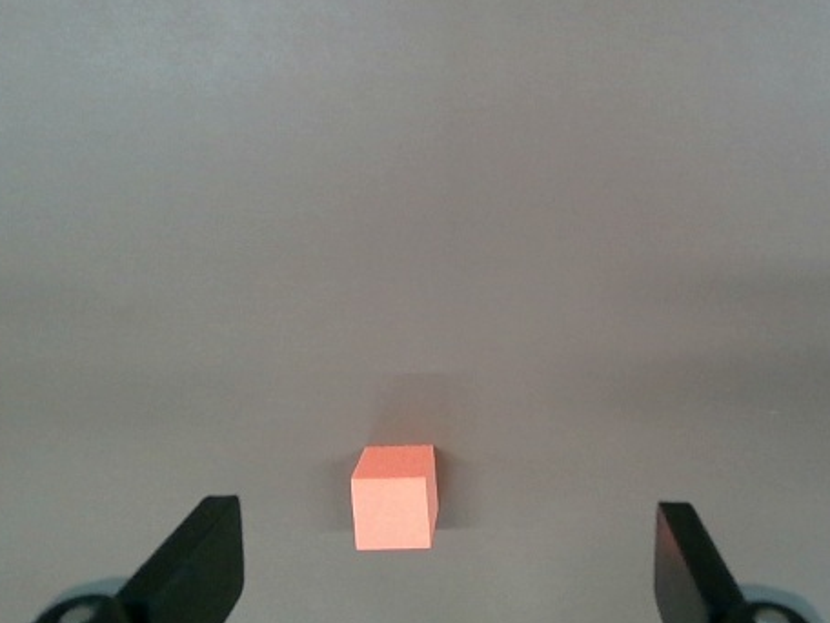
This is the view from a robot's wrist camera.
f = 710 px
grip width for the orange block: 0.07 metres.
